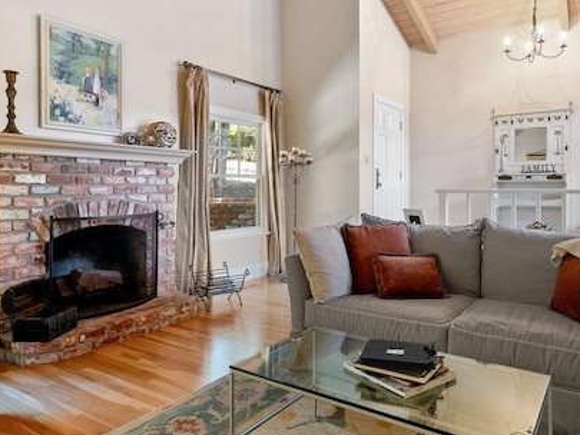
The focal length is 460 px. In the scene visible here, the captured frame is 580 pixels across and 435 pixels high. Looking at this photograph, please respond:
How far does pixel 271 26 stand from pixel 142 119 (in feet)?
7.56

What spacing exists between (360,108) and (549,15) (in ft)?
9.25

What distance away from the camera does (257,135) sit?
216 inches

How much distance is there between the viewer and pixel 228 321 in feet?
12.6

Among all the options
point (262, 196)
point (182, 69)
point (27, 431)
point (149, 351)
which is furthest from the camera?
point (262, 196)

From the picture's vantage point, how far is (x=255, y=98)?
5445mm

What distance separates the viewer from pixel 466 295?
272 centimetres

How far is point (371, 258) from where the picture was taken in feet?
9.30

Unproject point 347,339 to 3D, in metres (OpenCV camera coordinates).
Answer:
(0.26, 0.55, 2.07)

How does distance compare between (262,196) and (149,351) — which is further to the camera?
(262,196)

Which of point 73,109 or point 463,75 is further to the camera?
point 463,75

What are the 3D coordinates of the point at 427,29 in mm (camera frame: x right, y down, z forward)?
(1870, -2557, 6073)

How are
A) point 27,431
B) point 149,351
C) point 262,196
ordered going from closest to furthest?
point 27,431
point 149,351
point 262,196

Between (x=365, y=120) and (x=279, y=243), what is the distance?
1.81 meters

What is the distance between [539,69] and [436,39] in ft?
4.78

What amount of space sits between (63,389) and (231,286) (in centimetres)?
196

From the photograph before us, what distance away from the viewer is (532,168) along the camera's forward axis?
596 centimetres

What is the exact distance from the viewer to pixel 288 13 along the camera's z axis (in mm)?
5735

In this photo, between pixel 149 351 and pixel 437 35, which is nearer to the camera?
pixel 149 351

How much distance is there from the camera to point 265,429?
2.10 meters

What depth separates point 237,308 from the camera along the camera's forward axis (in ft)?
13.9

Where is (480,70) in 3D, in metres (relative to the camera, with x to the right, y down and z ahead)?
(2.65, -2.04, 6.19)

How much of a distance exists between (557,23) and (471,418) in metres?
5.99
